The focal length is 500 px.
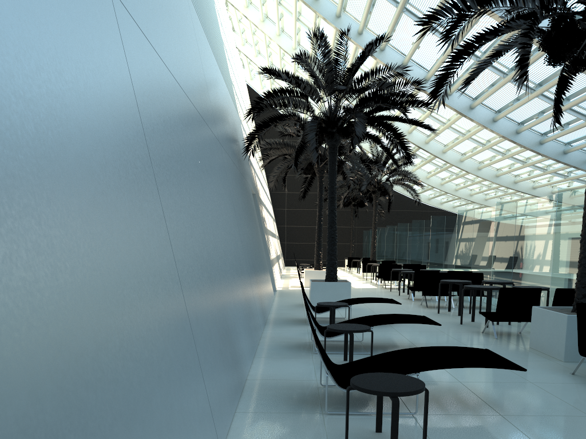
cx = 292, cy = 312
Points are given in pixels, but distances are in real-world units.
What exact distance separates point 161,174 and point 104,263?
165cm

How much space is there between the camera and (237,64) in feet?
81.6

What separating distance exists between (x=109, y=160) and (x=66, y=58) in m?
0.48

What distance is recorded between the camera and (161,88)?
4.28 meters

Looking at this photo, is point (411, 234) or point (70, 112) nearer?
point (70, 112)

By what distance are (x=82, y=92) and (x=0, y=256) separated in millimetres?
1298

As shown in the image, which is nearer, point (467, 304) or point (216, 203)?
point (216, 203)

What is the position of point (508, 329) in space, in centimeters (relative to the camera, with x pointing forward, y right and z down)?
(946, 409, 33)

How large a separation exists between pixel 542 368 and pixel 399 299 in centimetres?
844

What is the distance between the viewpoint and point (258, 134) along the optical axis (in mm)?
11999

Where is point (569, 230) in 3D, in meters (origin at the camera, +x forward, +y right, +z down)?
(9.35, 5.19, -1.53)

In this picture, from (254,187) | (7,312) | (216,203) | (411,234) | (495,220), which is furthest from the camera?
(411,234)

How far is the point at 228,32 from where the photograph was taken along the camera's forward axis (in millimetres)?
22253

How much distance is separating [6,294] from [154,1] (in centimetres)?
460

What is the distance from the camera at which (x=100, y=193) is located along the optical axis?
7.61 feet

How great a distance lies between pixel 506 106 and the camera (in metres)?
17.4

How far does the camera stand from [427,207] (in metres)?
36.9

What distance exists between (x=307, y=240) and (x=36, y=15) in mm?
35445

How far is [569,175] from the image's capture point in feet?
70.0

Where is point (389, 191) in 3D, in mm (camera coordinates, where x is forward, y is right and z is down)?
(24047, 4647, -5813)

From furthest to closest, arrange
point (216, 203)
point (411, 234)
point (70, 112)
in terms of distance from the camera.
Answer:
point (411, 234) → point (216, 203) → point (70, 112)

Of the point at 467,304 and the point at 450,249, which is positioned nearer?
the point at 467,304

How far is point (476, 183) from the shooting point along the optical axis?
26.9 m
